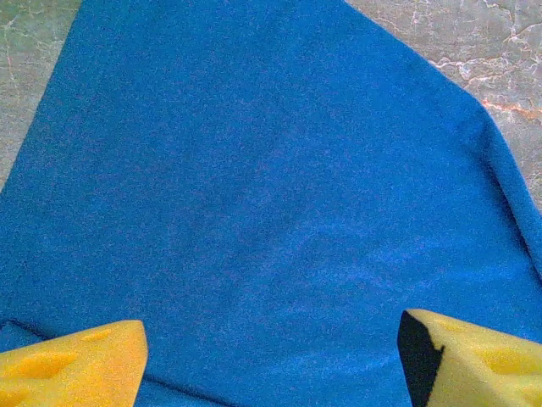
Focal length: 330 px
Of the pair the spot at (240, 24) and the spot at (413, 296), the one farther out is the spot at (413, 296).
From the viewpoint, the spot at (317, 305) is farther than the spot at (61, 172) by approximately 5 cm.
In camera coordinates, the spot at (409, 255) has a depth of 21 cm.
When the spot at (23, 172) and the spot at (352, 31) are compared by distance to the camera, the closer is the spot at (23, 172).
